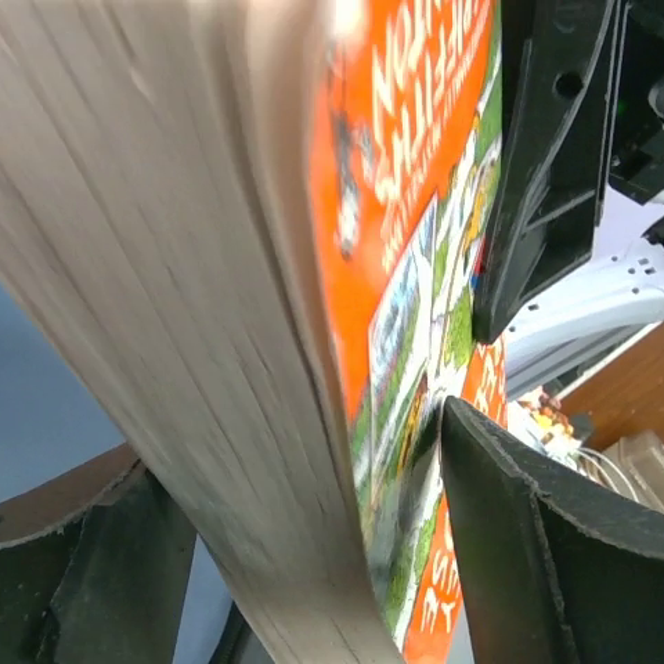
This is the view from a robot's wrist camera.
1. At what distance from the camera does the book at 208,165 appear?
2.0 inches
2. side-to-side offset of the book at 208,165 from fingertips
left: 0.4 inches
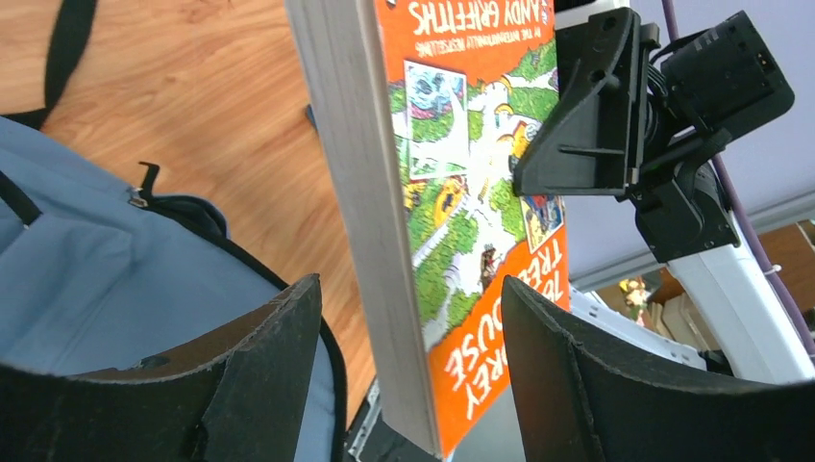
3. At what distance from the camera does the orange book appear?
6.2 inches
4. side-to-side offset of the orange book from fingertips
right: 0.9 inches
